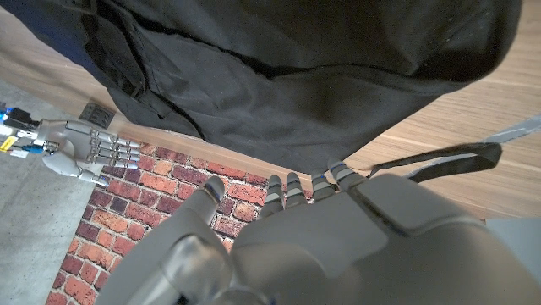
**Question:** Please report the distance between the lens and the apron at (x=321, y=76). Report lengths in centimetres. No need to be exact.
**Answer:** Around 19 cm.

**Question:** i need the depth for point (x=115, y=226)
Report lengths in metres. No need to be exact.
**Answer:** Looks like 0.85 m.

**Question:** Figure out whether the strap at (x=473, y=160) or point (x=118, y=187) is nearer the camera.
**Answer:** Closer: the strap at (x=473, y=160)

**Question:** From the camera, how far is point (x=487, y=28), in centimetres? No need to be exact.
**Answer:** It's about 12 cm away.

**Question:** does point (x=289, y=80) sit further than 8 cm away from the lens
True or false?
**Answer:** true

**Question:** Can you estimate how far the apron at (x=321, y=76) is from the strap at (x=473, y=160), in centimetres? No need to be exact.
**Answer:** Just about 22 cm.

